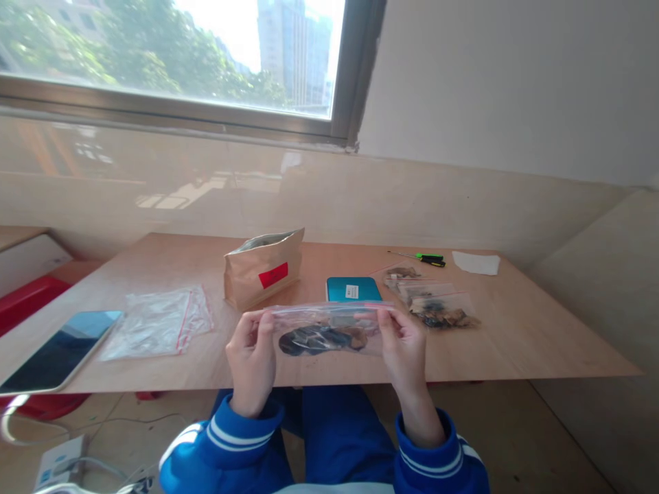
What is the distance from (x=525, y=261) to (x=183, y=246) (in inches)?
49.36

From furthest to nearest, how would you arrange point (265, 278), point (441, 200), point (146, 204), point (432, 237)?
1. point (146, 204)
2. point (432, 237)
3. point (441, 200)
4. point (265, 278)

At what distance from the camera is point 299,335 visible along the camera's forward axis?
27.8cm

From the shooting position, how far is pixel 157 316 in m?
0.45

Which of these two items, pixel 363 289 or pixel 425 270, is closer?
pixel 363 289

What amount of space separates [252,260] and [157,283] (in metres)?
0.34

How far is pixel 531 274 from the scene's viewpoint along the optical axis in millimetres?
865

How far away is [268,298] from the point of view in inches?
20.99

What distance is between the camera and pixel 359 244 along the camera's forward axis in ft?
2.57

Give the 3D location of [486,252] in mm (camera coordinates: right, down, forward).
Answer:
(601, 28, 799)

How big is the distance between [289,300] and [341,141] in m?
0.54

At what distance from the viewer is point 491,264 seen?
71.2cm

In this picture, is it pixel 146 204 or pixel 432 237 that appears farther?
pixel 146 204

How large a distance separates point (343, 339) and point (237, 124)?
631mm

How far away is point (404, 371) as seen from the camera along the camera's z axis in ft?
0.77

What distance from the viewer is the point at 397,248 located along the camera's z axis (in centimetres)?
77.3

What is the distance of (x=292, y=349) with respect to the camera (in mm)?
291

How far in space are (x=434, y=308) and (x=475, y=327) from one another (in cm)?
11.5

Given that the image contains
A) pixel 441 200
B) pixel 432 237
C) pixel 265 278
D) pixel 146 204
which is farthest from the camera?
pixel 146 204

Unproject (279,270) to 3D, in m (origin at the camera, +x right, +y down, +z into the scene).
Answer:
(-0.103, 0.068, 0.465)

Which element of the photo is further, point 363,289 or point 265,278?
point 363,289

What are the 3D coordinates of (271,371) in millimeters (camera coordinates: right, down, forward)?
(-63, 185, 247)

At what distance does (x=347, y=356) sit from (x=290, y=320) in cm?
22.0
